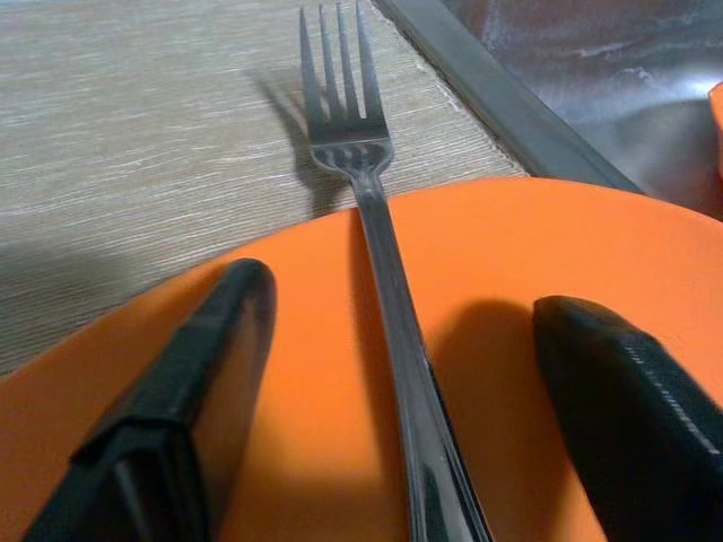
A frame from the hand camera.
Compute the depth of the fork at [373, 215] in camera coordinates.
approx. 12.0 cm
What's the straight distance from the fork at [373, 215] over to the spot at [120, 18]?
approx. 17.9 cm
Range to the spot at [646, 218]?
approx. 11.7 cm
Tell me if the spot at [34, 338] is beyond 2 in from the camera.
yes
